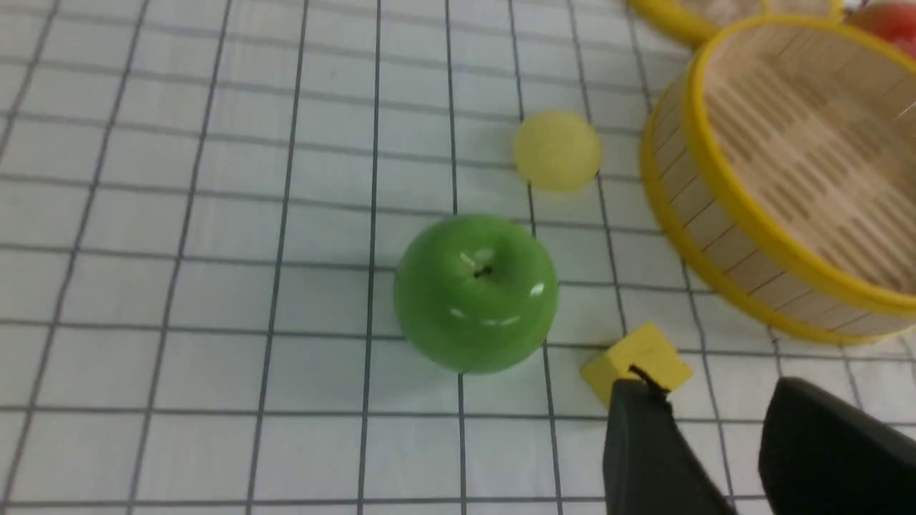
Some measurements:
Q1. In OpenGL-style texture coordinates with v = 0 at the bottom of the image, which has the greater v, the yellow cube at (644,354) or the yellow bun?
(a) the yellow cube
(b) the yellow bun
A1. b

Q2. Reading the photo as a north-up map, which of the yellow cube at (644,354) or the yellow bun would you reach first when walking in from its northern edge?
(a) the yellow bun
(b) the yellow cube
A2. a

